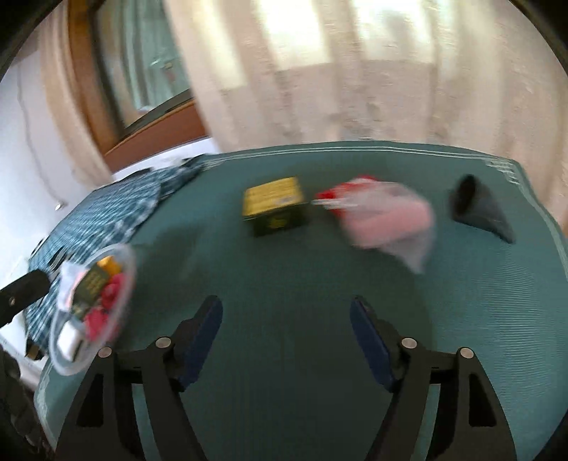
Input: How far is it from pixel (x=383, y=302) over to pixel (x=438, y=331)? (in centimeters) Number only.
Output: 5.4
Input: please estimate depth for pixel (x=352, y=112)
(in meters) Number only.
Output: 0.349
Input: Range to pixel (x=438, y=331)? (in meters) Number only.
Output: 0.124
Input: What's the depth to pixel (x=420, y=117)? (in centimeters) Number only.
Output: 30.6
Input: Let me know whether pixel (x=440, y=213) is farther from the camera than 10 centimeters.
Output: yep
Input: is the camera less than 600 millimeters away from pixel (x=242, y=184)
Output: yep
